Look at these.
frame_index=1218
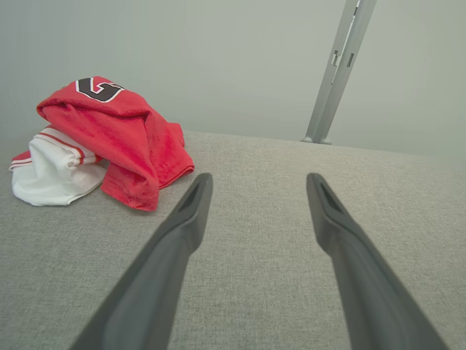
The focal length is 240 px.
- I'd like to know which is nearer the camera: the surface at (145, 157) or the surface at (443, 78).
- The surface at (145, 157).
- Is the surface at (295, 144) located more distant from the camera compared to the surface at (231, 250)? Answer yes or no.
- Yes.
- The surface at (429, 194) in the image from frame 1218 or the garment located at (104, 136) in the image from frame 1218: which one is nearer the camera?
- The garment located at (104, 136) in the image from frame 1218.
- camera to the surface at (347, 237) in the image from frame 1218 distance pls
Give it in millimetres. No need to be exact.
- Approx. 72mm.
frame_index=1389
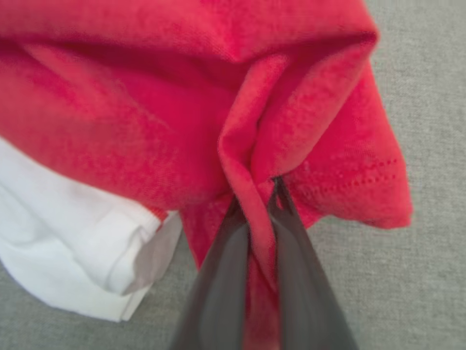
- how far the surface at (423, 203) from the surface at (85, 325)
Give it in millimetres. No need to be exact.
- Approx. 154mm.
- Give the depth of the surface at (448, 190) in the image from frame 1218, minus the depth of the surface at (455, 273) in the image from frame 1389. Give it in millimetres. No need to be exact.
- 256mm.
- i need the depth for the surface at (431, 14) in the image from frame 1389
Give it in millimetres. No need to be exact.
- Approx. 131mm.
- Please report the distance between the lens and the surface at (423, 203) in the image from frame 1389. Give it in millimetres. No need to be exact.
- Approx. 98mm.
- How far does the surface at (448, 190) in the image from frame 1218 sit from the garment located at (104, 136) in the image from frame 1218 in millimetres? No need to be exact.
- Approx. 489mm.
